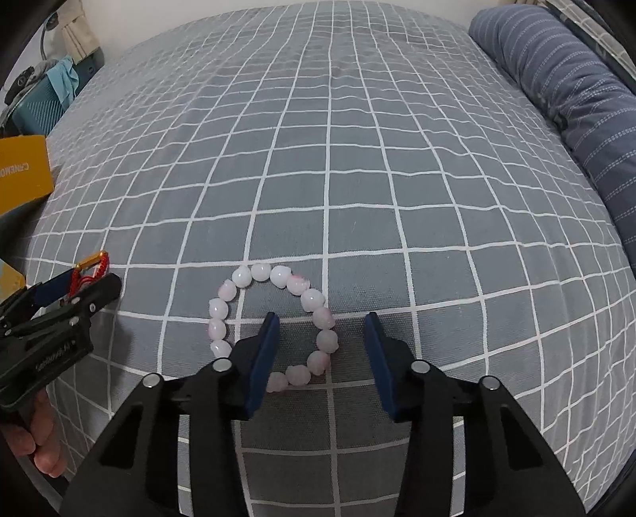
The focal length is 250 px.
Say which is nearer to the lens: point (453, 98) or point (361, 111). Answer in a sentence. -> The nearer one is point (361, 111).
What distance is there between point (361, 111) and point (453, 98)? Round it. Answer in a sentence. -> I'd say 0.17 metres.
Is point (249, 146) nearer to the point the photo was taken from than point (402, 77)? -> yep
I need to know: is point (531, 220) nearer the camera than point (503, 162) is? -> yep
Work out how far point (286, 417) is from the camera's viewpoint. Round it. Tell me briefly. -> Maybe 0.10 metres.
